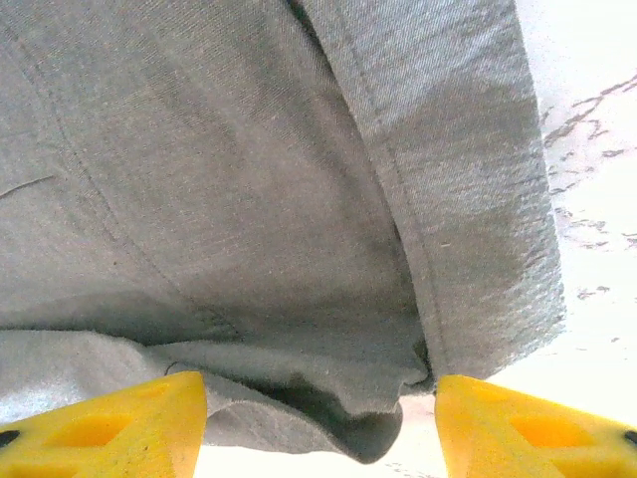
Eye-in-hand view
**Question:** Is pixel (146, 14) at a shallower depth than pixel (242, 250)? Yes or no?
**Answer:** Yes.

**Question:** How far from the camera would you say pixel (565, 25) is?
**Answer:** That's 8.3 cm.

**Question:** Which has more distance from the camera: pixel (549, 135) or pixel (415, 384)?
**Answer:** It would be pixel (415, 384).

**Question:** Which one is less deep in the scene, pixel (160, 253) or the grey cloth at (248, 178)?
**Answer:** The grey cloth at (248, 178) is nearer.

**Question:** How far is pixel (107, 77) from me, looking through this camera?
**Answer:** About 11.3 cm.

